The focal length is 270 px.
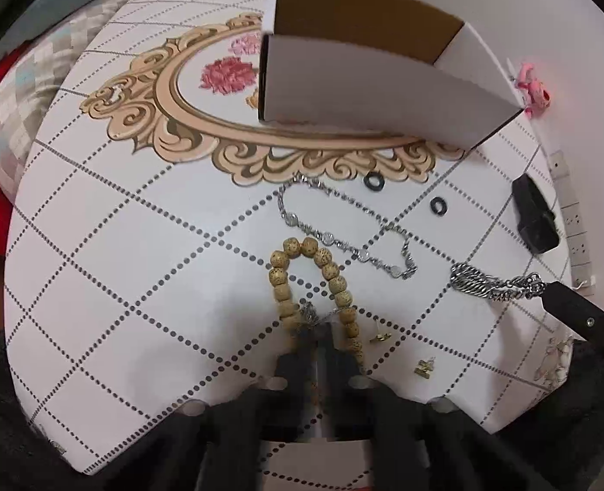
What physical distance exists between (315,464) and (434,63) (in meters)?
0.360

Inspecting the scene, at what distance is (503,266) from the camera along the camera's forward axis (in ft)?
0.550

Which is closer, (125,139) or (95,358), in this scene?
(95,358)

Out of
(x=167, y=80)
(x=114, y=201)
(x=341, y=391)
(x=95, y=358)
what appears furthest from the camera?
(x=167, y=80)

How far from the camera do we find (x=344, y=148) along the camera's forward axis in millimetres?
166

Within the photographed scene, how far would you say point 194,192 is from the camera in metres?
0.145

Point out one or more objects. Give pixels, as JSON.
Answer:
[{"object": "wooden bead bracelet", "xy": [311, 278]}, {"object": "thin silver necklace", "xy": [341, 235]}]

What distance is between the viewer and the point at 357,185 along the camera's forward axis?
16.1 cm

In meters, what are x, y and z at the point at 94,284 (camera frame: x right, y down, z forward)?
(-0.126, 0.021, 0.123)

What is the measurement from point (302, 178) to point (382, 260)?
2.67 inches

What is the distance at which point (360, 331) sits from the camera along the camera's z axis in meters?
0.141

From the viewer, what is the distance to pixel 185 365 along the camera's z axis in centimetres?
12.3

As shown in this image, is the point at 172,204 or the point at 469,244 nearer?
the point at 172,204

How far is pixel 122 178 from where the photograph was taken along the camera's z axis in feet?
0.458

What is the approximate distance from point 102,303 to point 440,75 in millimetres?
233

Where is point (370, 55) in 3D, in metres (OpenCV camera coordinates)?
(0.033, -0.097, 0.106)

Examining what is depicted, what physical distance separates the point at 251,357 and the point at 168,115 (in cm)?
16.6

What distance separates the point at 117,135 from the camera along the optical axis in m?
0.145
